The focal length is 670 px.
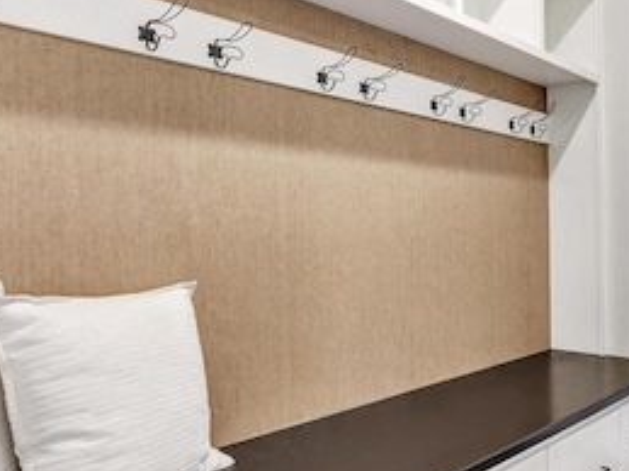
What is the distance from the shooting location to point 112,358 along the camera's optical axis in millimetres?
1311

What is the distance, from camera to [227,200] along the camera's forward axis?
1847mm

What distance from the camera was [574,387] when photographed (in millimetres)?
2257

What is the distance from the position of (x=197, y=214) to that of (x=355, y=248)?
0.57m

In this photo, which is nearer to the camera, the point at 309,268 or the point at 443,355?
the point at 309,268

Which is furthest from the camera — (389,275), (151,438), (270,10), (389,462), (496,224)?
(496,224)

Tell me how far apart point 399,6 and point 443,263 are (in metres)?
0.95

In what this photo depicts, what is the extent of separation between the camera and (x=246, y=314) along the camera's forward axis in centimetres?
189

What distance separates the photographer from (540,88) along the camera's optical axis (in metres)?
2.94

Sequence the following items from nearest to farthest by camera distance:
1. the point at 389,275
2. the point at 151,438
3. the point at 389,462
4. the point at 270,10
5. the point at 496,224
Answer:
the point at 151,438, the point at 389,462, the point at 270,10, the point at 389,275, the point at 496,224

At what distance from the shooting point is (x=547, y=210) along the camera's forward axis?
2.99 meters

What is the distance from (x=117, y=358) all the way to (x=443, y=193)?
4.81ft

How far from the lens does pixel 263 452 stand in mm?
1763

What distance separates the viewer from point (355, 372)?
85.0 inches

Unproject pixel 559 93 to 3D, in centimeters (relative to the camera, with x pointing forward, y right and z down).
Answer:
(292, 113, -65)

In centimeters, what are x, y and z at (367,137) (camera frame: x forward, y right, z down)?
(219, 19, -32)

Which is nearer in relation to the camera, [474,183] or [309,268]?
[309,268]

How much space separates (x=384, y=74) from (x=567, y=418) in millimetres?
1247

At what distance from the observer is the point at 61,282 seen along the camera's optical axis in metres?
1.57

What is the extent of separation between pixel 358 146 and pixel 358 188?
0.13 meters

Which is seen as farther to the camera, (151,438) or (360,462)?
(360,462)

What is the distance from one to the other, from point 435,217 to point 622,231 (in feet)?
3.11

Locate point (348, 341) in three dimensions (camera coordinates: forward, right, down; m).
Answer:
(2.14, 0.12, 0.34)
